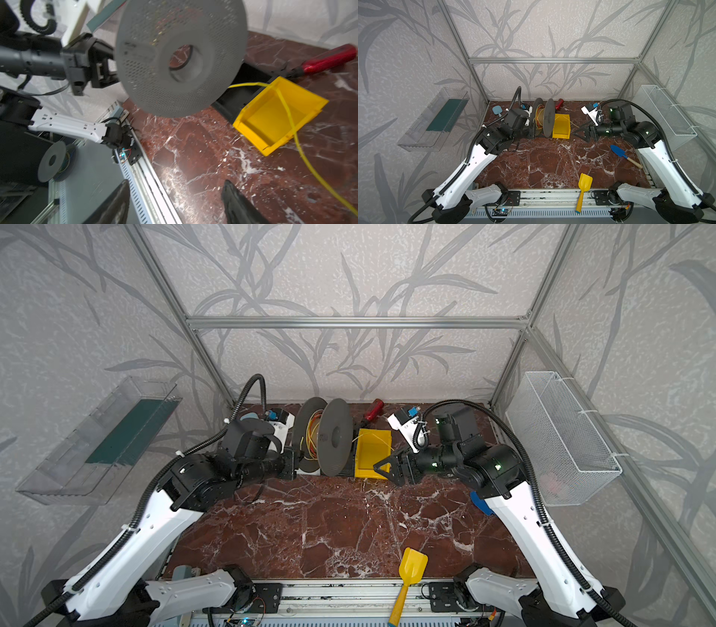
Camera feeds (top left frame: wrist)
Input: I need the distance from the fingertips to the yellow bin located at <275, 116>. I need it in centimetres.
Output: 44.1 cm
